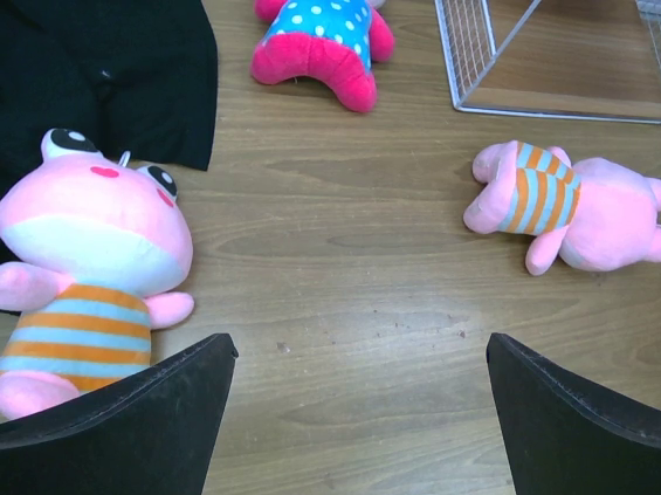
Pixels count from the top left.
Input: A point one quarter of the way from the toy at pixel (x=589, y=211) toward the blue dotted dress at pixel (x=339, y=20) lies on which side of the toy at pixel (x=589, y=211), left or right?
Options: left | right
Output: left
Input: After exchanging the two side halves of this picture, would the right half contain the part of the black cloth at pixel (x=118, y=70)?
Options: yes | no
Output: yes
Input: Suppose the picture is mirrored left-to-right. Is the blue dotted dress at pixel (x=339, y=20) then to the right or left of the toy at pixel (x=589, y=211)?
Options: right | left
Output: right
